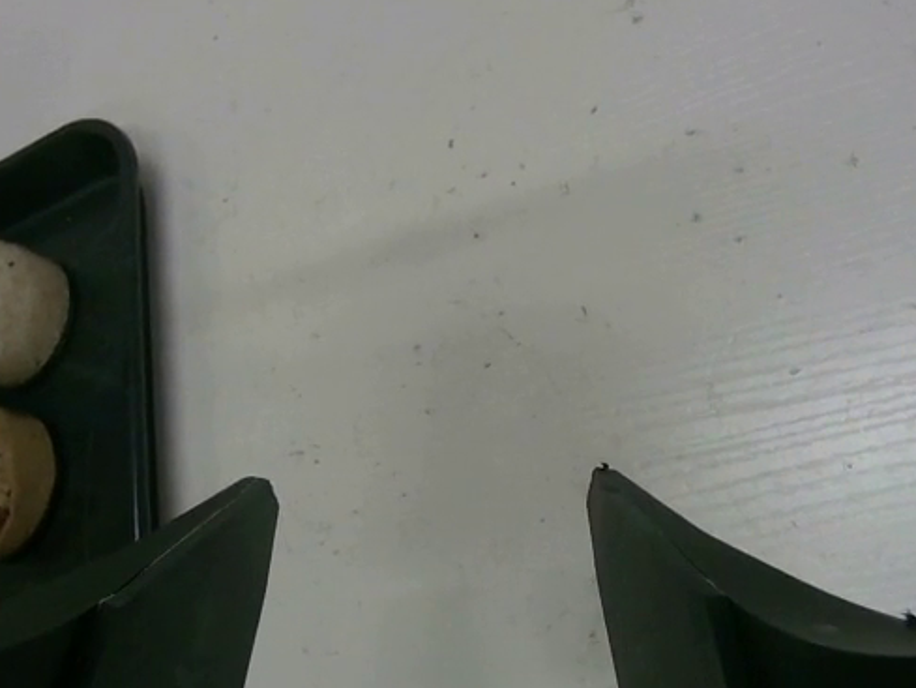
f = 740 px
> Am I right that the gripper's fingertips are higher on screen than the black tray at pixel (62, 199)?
No.
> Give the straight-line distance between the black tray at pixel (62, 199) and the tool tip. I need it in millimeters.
Something like 294 millimeters.
